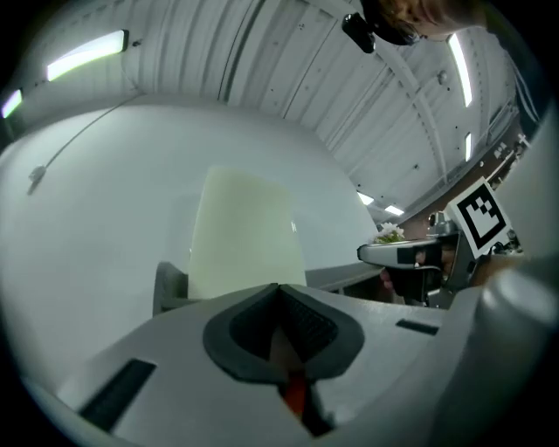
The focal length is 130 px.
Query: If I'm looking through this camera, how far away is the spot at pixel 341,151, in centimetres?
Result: 178.5 centimetres
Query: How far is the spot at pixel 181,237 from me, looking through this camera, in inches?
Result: 12.3 inches
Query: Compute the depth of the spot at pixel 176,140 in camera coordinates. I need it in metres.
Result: 0.478 metres
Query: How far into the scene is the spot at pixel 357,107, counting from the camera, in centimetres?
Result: 120.9 centimetres
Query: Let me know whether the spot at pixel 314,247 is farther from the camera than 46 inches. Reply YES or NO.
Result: NO
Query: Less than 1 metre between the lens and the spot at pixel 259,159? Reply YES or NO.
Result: YES
